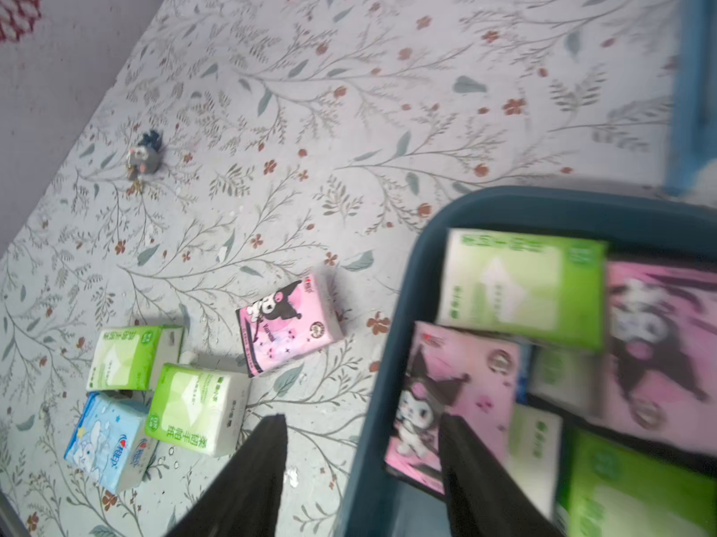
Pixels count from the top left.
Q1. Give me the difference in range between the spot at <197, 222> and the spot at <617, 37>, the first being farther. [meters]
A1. 0.095

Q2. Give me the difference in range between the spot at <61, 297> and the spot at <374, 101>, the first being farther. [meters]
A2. 0.070

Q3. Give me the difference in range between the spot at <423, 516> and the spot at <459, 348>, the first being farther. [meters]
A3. 0.035

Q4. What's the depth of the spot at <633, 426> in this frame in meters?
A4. 0.122

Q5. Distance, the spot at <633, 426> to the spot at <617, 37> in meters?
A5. 0.275

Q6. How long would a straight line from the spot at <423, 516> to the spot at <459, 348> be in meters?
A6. 0.109

